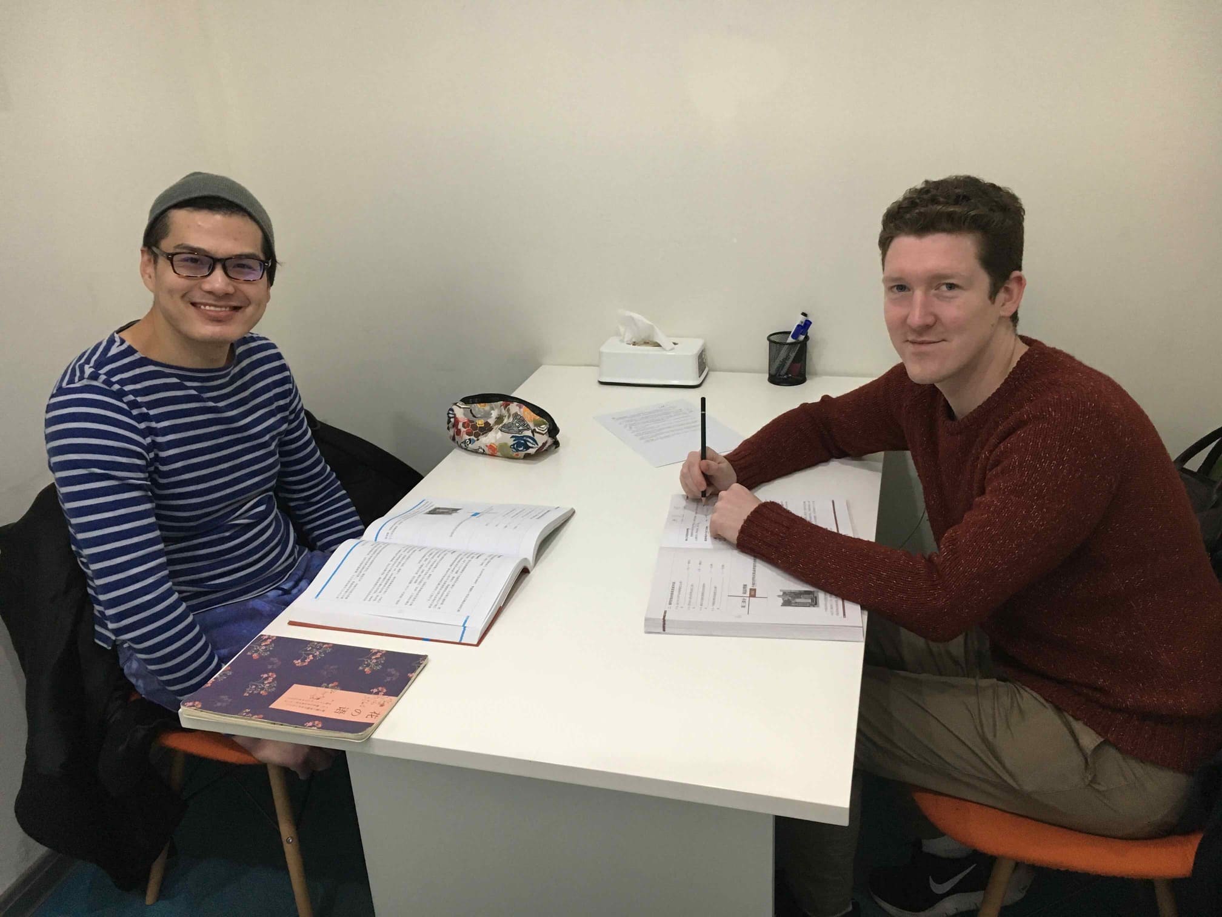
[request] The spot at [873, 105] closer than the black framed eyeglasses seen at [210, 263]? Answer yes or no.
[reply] no
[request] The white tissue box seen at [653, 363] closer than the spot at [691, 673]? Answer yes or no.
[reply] no
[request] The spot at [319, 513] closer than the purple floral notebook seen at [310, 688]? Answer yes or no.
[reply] no
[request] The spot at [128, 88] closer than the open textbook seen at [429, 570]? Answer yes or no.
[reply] no
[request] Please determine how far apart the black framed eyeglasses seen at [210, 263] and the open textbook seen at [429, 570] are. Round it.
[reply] ~44 cm
